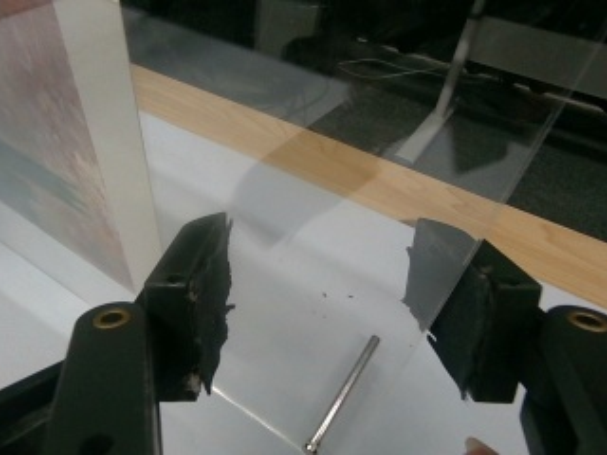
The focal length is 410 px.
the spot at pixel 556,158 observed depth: 153.7 cm
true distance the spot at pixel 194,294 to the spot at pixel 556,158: 175.4 cm
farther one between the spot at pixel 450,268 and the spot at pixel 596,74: the spot at pixel 596,74
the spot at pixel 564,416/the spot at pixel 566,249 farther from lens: the spot at pixel 566,249
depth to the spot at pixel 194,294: 7.5 cm
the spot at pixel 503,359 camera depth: 7.8 cm
